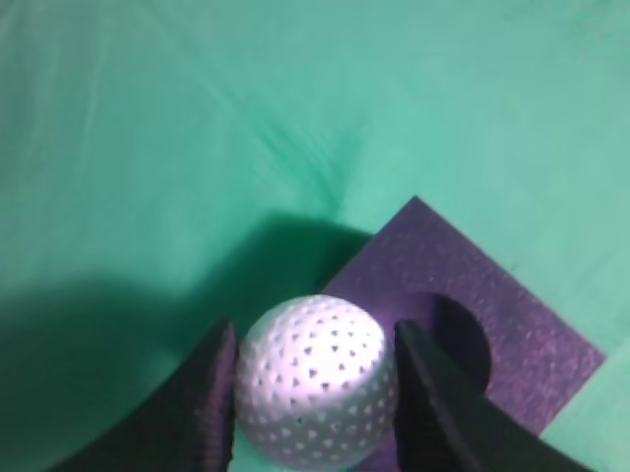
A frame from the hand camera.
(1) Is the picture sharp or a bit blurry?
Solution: A bit blurry
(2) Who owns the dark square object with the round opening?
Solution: Can't tell from the photo
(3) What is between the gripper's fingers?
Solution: A pale, dimpled ball
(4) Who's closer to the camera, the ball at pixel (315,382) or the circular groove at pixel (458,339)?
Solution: the ball
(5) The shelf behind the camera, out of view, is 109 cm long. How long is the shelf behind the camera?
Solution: 109 cm
